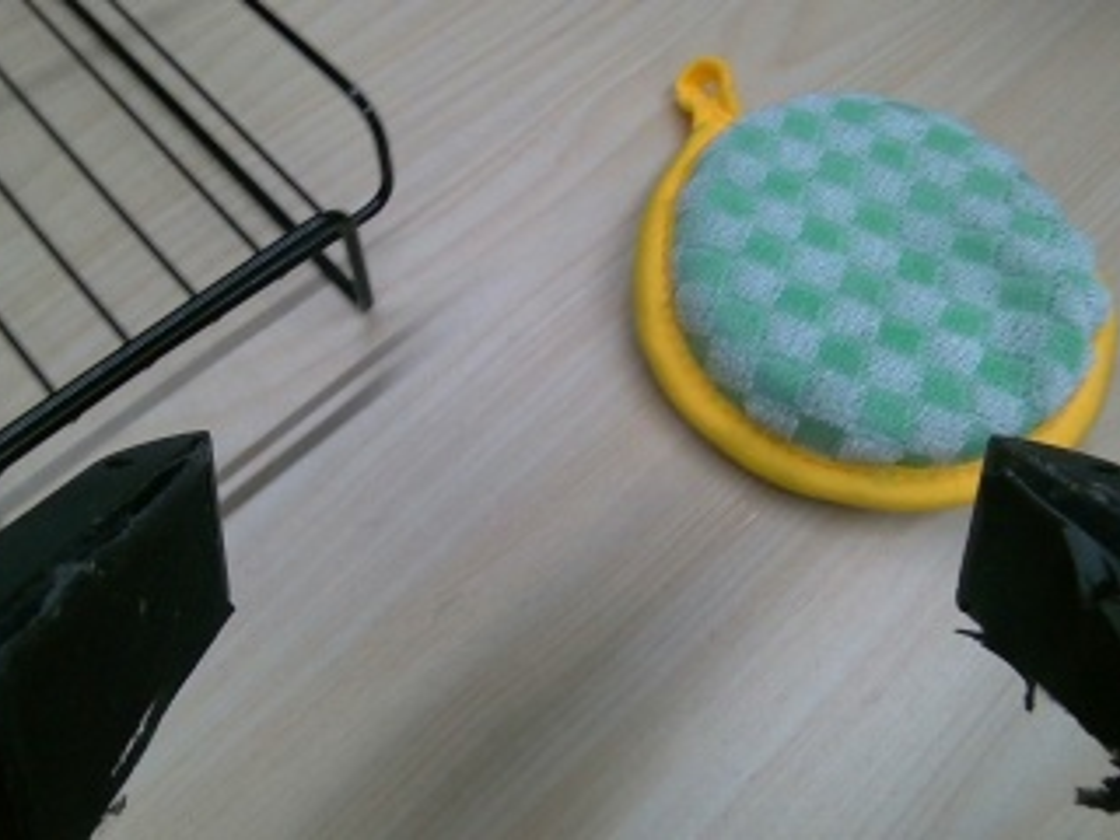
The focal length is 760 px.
Query: The pot holder: how wide in centimeters? Round it. Format: JSON
Result: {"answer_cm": 12}
Query: What's the camera depth reading for the pot holder in centimeters? Round it. Format: JSON
Result: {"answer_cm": 18}
